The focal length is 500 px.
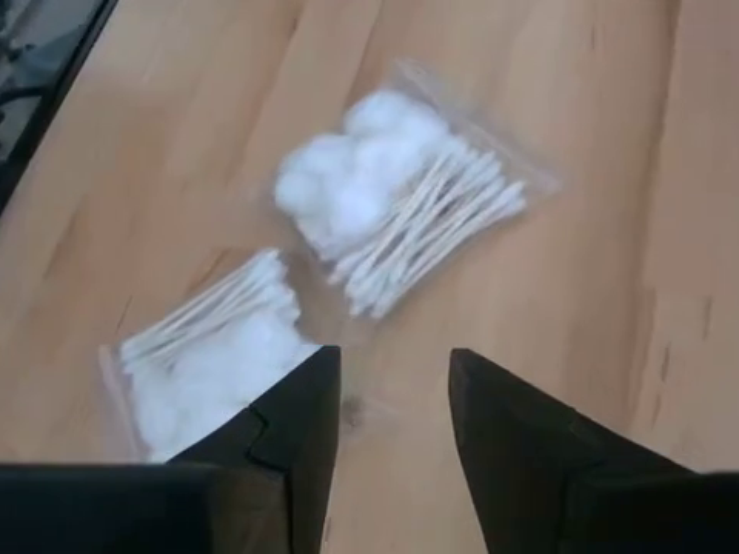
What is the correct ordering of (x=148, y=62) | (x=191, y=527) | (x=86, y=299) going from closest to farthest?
(x=191, y=527), (x=86, y=299), (x=148, y=62)

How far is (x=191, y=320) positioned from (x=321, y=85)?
0.14 m

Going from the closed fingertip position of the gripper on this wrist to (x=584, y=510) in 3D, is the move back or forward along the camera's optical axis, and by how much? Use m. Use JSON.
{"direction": "back", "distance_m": 0.054}

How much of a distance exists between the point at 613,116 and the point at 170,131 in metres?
0.22

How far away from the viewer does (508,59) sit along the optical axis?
8.99 inches

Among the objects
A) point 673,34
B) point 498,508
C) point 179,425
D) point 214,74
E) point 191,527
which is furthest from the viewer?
point 214,74

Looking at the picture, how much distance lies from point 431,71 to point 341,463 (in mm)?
180

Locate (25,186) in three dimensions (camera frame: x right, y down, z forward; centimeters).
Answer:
(-20.4, -5.3, 28.9)

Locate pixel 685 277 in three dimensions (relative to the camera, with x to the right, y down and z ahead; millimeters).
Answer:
(109, 0, 174)

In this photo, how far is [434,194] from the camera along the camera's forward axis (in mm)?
195

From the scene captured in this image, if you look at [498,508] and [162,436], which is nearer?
[498,508]

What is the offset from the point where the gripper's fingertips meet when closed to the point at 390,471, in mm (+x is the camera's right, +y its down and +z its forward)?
(-1, 50, 67)

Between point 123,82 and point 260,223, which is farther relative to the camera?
point 123,82

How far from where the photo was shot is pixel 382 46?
0.25 metres

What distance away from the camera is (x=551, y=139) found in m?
0.21

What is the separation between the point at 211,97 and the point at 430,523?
0.775 ft

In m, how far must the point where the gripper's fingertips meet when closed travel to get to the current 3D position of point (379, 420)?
0.08

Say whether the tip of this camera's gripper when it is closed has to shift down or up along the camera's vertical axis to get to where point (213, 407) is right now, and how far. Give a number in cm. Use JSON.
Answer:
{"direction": "down", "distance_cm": 2.8}

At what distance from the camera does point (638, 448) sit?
0.06 meters

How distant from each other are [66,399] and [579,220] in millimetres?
235

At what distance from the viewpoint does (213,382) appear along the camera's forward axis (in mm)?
182

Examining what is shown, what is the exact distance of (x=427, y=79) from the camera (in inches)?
9.27

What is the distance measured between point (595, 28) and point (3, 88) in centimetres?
33.3

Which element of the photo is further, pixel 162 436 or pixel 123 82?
pixel 123 82

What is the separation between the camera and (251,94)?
0.27 metres

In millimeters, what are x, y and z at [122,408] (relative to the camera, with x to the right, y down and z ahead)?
(-108, 58, 214)

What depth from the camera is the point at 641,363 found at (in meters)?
0.17
